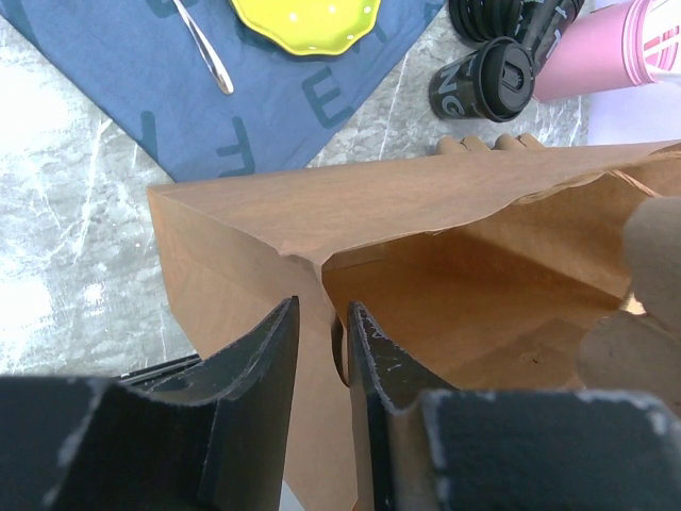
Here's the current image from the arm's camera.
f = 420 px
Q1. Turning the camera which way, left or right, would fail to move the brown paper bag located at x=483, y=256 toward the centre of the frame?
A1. left

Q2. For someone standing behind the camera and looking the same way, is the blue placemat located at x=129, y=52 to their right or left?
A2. left

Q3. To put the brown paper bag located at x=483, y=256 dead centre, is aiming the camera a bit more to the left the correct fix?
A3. no

